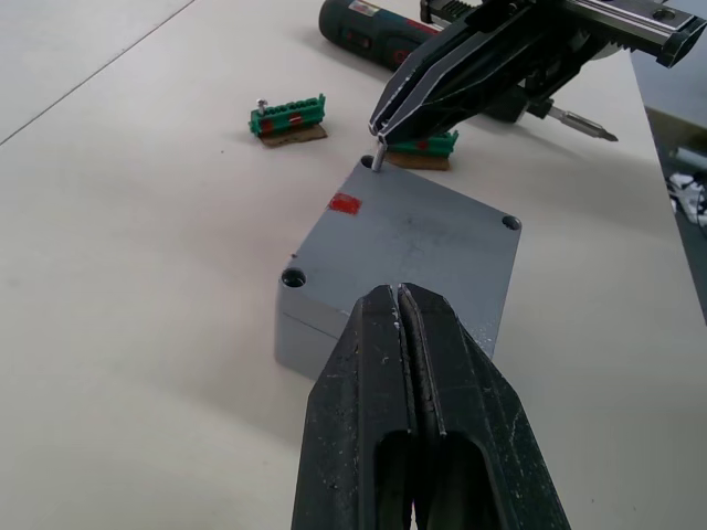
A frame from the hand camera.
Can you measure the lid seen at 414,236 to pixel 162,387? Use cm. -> 10.4 centimetres
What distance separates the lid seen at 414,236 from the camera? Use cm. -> 15.3 centimetres
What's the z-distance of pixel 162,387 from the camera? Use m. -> 0.153 metres
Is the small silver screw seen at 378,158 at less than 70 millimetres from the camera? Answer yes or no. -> No
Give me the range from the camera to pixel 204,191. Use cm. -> 21.5 centimetres
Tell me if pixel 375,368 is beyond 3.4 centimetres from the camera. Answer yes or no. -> Yes
